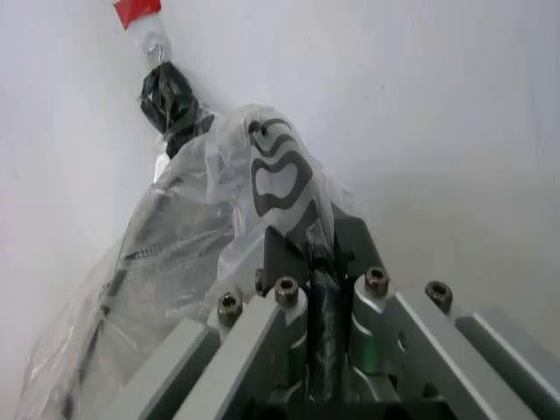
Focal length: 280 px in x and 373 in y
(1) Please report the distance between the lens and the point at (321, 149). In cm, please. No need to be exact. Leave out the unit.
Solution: 36
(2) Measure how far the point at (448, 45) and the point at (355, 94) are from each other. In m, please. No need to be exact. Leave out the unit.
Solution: 0.11
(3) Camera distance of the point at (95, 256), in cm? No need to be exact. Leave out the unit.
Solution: 44
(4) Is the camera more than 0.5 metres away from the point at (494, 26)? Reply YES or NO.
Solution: NO.
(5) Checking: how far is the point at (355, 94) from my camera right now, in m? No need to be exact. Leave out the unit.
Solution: 0.34
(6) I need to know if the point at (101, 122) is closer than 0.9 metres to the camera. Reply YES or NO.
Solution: YES.
